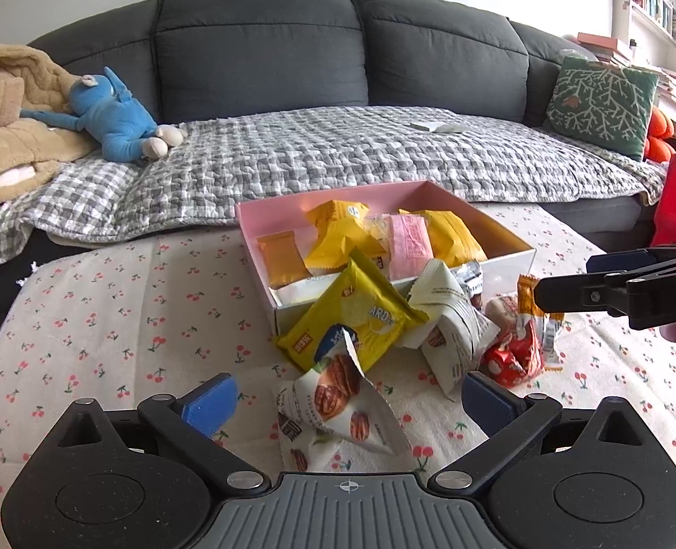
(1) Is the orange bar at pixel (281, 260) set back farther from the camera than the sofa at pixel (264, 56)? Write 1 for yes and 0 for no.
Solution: 0
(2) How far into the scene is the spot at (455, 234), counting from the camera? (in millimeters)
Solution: 329
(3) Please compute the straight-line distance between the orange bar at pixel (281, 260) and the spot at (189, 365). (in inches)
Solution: 5.4
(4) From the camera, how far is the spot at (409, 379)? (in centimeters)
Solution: 23.6
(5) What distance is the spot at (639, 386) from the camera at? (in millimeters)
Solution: 212
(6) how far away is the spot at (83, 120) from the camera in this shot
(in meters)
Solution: 0.572
